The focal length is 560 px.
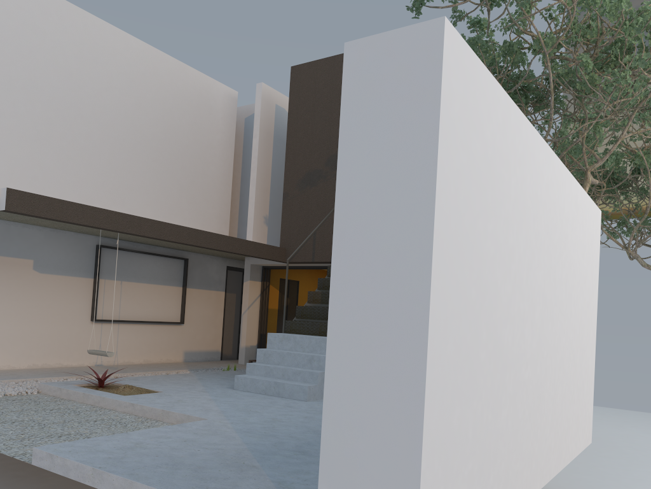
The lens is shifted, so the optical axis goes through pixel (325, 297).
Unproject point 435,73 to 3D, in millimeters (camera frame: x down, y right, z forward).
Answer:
(-916, 449, 2298)

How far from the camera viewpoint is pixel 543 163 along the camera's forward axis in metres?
3.70

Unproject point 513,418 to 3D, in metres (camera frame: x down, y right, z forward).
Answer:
(0.71, 1.11, 3.30)

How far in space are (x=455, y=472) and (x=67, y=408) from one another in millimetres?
4661

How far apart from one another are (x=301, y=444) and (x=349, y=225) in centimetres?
239

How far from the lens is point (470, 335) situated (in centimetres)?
265

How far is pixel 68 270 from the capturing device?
9.06 metres

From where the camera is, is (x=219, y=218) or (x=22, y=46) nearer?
(x=22, y=46)

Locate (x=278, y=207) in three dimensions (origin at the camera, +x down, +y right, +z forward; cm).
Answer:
(-193, -102, 1211)

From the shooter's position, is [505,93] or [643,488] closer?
[505,93]

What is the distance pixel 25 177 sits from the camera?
844 centimetres

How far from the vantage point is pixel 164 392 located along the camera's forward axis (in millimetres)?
6582

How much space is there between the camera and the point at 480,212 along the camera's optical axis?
2.72 meters

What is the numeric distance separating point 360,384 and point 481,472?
93 centimetres

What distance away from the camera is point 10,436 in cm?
451

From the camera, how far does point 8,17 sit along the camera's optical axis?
26.8 ft

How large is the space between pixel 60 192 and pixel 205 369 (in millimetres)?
3763

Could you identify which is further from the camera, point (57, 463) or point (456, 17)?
point (456, 17)

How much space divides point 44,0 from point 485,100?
336 inches

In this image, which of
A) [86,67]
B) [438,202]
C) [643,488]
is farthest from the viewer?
[86,67]

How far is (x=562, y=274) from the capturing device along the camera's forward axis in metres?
4.29

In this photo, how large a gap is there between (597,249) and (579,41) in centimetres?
280

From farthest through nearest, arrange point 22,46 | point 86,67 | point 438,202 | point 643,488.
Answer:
point 86,67
point 22,46
point 643,488
point 438,202
